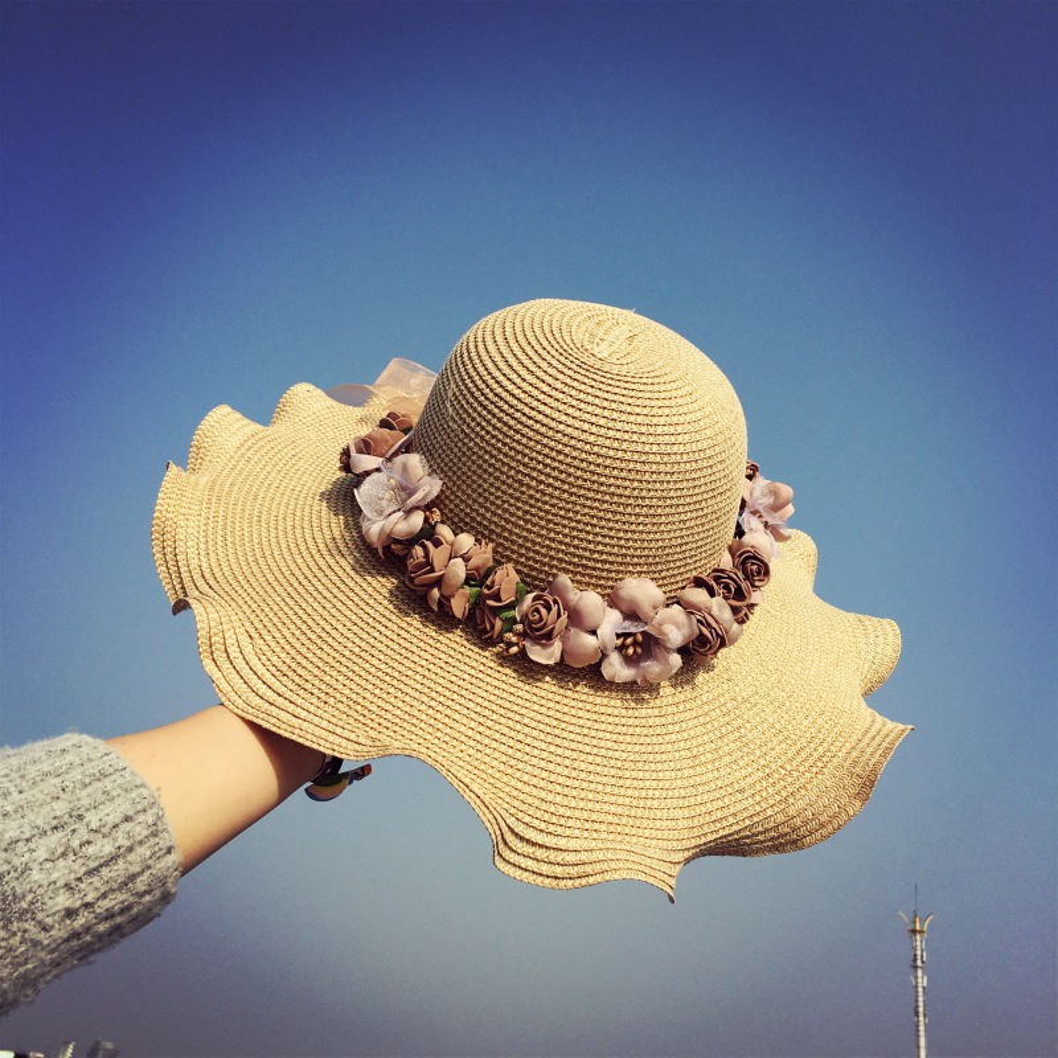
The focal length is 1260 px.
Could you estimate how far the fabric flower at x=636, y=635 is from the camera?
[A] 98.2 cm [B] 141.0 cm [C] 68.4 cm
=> [C] 68.4 cm
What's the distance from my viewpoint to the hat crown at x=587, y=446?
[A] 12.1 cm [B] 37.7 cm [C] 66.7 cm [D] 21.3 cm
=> [C] 66.7 cm
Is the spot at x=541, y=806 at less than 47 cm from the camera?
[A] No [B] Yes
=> [A] No
